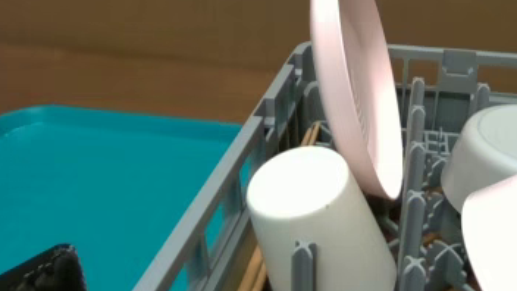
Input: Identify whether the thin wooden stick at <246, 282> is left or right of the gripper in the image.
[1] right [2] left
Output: 2
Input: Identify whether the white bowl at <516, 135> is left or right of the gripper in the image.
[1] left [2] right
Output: 2
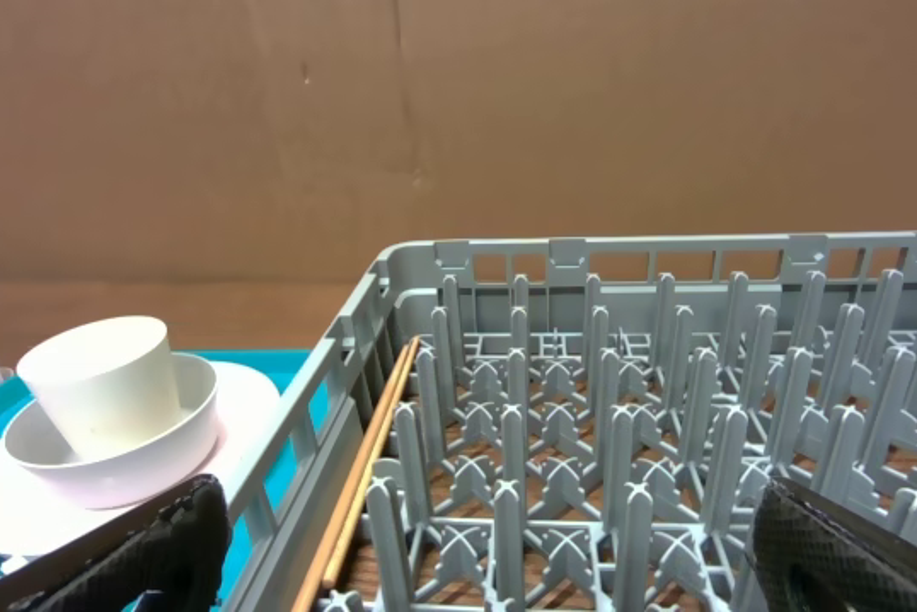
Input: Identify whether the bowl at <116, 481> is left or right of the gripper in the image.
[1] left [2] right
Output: 1
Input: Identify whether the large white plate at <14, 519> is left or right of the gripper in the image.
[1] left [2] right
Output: 1
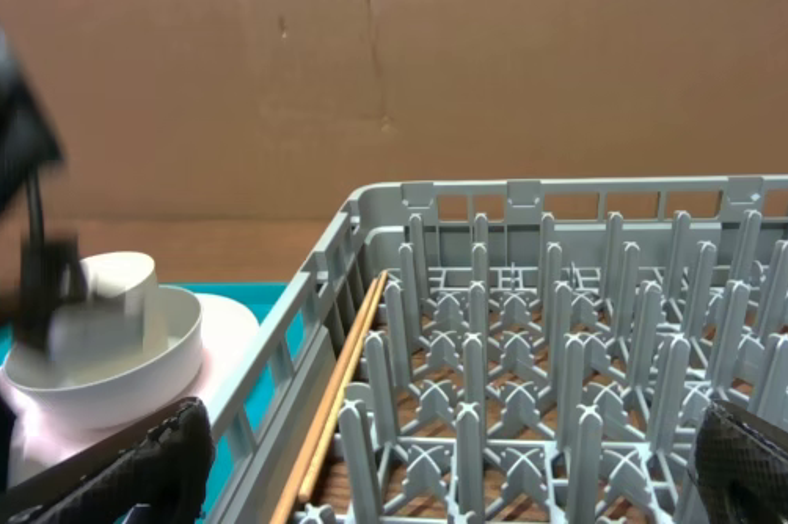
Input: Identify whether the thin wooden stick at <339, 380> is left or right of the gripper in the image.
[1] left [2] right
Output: 1
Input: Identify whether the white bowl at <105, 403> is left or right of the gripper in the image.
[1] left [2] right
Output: 1
